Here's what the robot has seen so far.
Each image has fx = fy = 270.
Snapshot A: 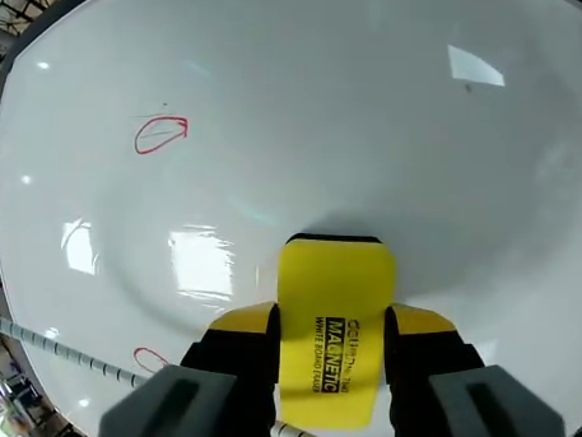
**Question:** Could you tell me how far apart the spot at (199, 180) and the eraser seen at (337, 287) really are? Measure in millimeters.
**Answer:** 91 mm

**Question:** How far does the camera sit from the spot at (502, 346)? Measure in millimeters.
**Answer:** 122 mm

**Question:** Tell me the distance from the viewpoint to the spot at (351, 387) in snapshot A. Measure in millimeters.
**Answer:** 99 mm

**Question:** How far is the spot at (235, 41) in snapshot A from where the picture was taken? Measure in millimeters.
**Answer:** 128 mm

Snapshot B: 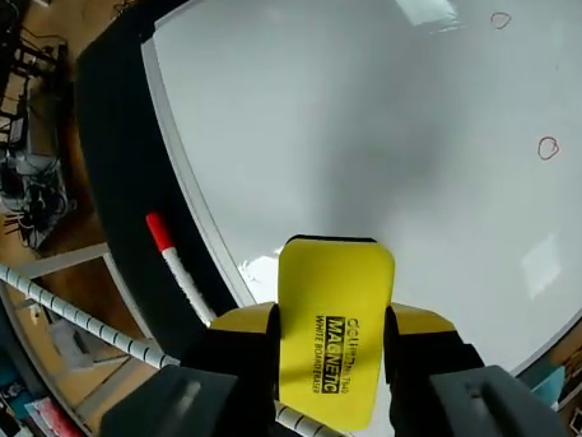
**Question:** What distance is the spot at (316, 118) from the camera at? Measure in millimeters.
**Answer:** 213 mm

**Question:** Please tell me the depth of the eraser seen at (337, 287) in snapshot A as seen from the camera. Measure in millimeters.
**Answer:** 99 mm

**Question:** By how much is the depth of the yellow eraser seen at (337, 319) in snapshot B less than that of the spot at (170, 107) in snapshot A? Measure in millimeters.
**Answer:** 36 mm

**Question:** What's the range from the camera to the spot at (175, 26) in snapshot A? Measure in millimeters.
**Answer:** 133 mm

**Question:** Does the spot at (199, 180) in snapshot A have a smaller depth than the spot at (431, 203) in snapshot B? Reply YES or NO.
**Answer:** YES

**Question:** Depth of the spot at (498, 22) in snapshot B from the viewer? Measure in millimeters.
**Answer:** 170 mm

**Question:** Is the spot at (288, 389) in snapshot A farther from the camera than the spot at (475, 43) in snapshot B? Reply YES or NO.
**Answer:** NO

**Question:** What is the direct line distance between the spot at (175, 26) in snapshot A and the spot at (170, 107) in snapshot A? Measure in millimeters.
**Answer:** 61 mm

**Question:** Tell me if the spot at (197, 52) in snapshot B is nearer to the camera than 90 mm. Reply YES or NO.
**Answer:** NO

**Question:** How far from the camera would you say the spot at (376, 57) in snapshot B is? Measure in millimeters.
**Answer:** 199 mm

